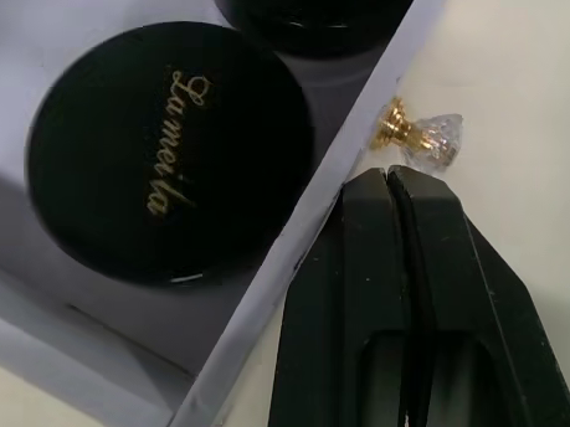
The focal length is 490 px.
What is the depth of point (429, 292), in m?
0.060
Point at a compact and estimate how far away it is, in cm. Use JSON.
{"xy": [171, 145], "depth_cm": 9.0}
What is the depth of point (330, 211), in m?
0.076
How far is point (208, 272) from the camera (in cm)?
8.1
